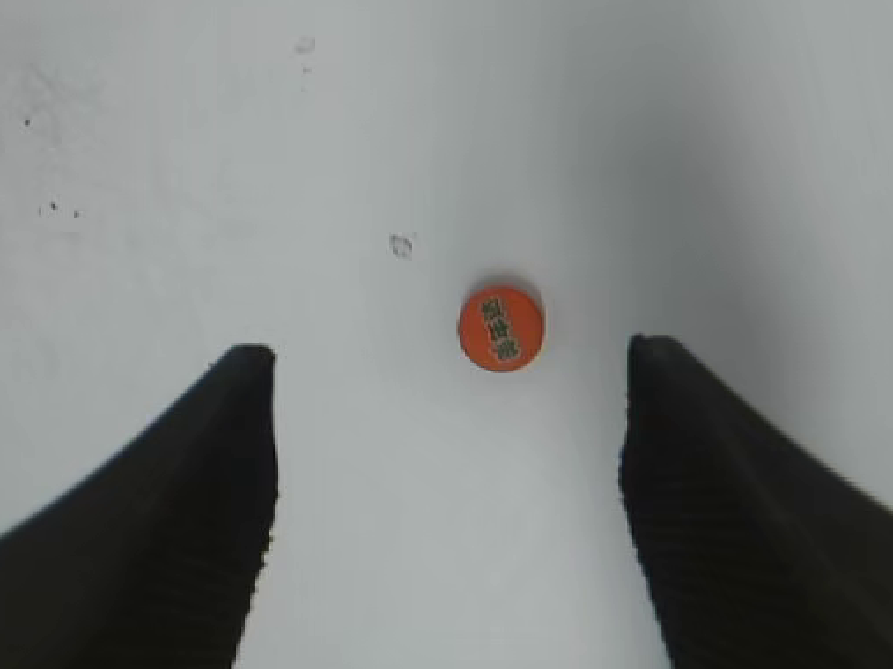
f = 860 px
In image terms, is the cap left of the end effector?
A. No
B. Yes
A
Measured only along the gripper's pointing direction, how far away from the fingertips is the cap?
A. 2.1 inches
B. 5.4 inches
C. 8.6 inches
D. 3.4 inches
B
